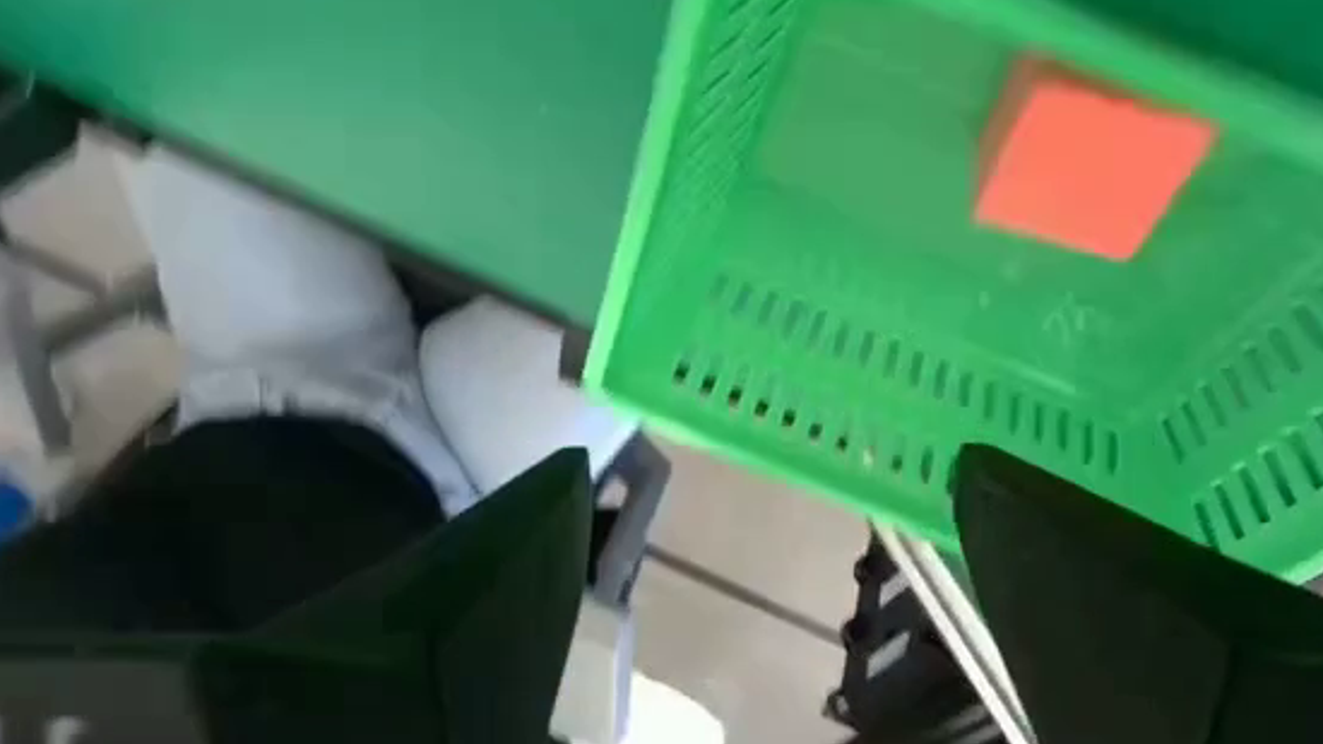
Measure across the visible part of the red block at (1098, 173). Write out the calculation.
Actual size ≈ 3.7 cm
Edges: (991, 132), (1171, 201)
Size in the image = √((1171 − 991)² + (201 − 132)²) = 193 px
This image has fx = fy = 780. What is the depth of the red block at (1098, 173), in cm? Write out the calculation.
Distance = focal length × actual size / size in the image = 780 × 3.7 / 193 = 15.0 cm
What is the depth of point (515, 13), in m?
0.18
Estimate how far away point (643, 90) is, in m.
0.18
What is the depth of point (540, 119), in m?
0.20
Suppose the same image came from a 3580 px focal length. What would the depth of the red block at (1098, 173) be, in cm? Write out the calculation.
Distance = focal length × actual size / size in the image = 3580 × 3.7 / 193 = 68.6 cm
